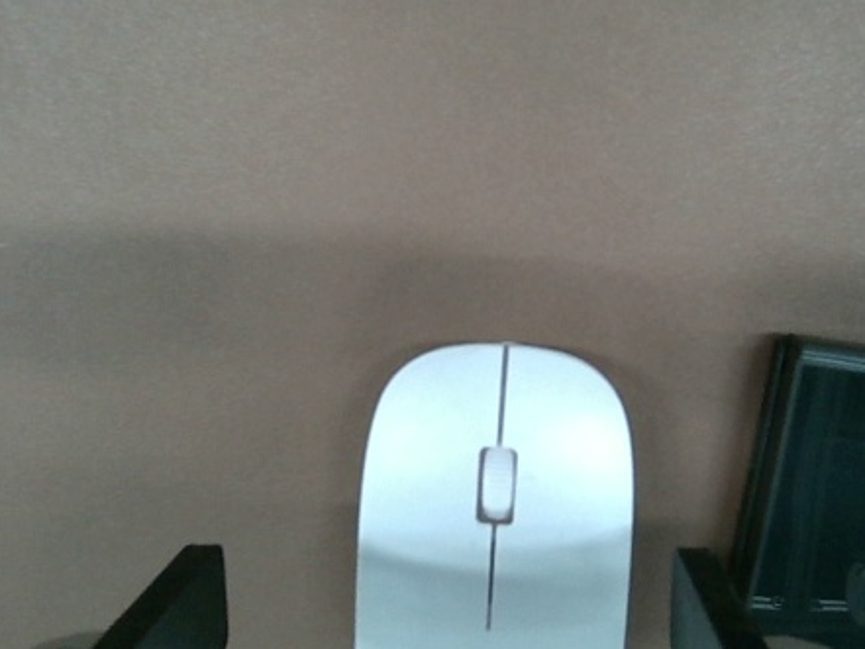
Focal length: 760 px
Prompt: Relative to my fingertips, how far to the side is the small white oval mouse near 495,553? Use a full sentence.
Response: Centering the tool tip on the small white oval mouse near 495,553 calls for a sideways translation of 0.4 inches right.

